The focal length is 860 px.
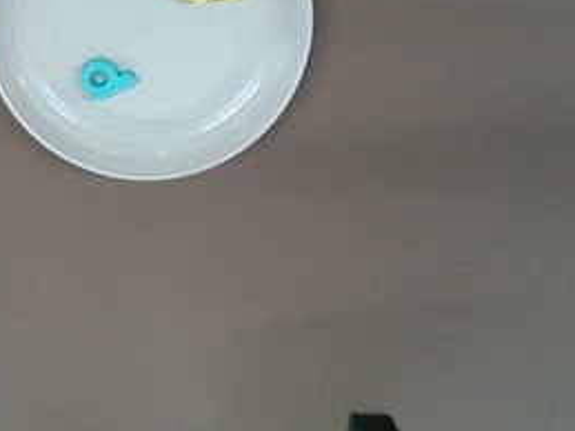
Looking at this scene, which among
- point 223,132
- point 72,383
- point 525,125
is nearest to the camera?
point 223,132

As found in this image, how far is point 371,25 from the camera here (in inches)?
21.33

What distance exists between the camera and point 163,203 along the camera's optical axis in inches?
22.71

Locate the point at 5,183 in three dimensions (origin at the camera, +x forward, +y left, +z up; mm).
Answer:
(554, 187, 20)

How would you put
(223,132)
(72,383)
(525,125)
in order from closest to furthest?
1. (223,132)
2. (525,125)
3. (72,383)

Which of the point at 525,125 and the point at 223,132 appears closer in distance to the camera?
the point at 223,132

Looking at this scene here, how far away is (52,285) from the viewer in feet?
1.947

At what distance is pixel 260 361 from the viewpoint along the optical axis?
0.644 meters

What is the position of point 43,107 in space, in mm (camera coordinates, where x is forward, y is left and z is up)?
(525, 154, 67)

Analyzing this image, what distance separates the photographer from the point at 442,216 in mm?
610

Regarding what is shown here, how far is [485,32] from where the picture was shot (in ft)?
1.822

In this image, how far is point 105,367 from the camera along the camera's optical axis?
63.0 cm

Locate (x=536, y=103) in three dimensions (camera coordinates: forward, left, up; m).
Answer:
(0.582, -0.159, 0.074)

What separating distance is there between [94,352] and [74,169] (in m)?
0.144

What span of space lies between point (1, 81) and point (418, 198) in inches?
11.31

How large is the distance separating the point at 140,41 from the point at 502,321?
331 mm

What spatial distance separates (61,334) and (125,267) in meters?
0.072

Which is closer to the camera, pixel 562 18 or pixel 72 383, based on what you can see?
pixel 562 18

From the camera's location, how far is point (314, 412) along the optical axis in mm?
671

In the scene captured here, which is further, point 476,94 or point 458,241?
point 458,241

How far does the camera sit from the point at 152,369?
63.6 centimetres

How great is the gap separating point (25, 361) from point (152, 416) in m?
0.104

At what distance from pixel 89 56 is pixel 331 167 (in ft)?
0.578
